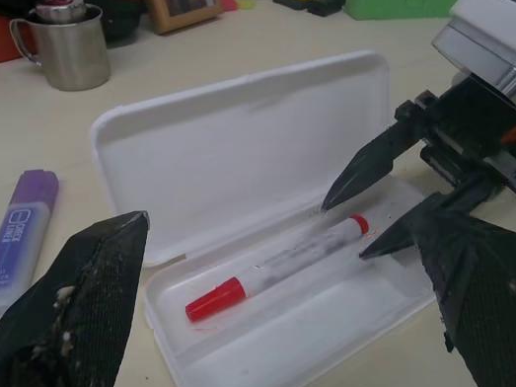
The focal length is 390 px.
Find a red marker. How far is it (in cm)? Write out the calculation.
Location: (262, 275)
Opposite edges: (271, 257), (282, 279)
Size in the image = √((282 − 271)² + (279 − 257)²) = 25 px
Physical size ≈ 1.7 cm
Depth = focal length × physical size / size in the image = 390 × 1.7 / 25 = 26.5 cm
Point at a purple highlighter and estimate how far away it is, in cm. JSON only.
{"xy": [4, 280], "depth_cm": 24.5}
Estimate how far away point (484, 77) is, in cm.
17.8
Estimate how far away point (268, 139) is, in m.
0.259
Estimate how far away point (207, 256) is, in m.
0.262
